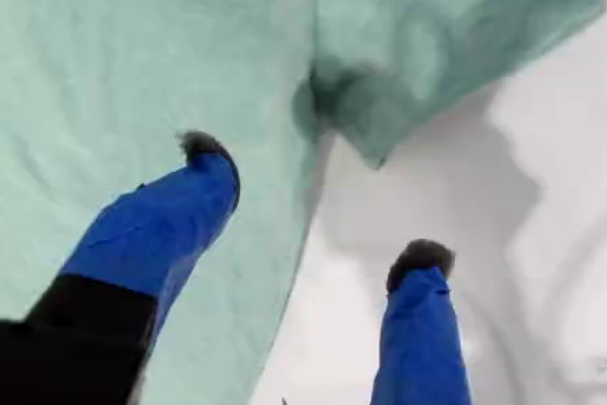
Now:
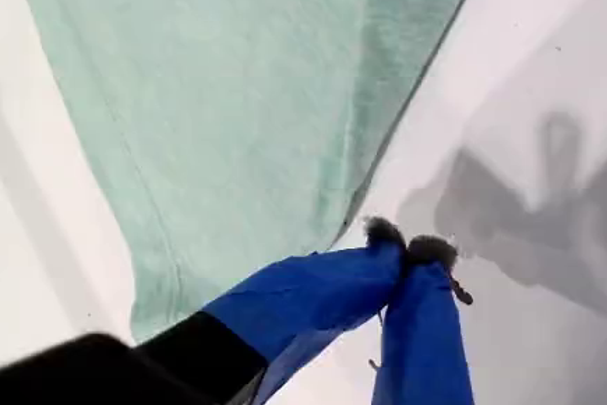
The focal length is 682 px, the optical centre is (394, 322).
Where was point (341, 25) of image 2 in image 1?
[266, 282]
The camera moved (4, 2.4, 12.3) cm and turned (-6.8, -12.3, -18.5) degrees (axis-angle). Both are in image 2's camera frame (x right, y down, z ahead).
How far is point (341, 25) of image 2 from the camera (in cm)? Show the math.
Match in image 1: (266, 282)
Lens distortion: small
With the camera's turn undone = (266, 282) rotated by (6.8, 12.3, 18.5) degrees = (443, 187)
Parallax in y = 187 - 25 = 162 px
Pixels from centre = 187 - 322 = -135 px
Depth = (focal length * move down - pixels from centre * move ahead) / parallax = (682 * 2.4 - (-135) * 12.3) / 162 = (1636.8 - (-1660.5)) / 162 = 3297.3 / 162 = 20.4 cm
